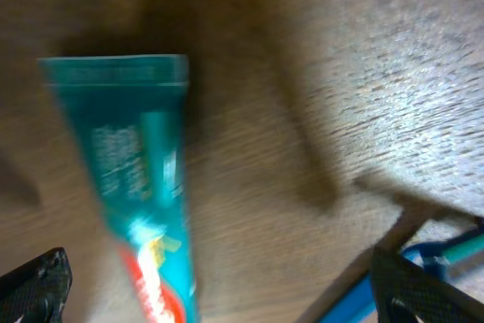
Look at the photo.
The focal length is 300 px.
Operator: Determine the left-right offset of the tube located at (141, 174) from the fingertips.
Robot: Left 1.9 cm
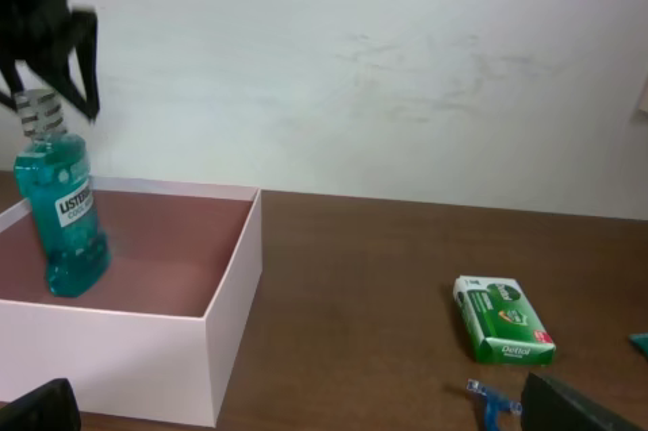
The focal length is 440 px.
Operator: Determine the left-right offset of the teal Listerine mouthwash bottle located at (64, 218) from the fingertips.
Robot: Left 18.6 cm
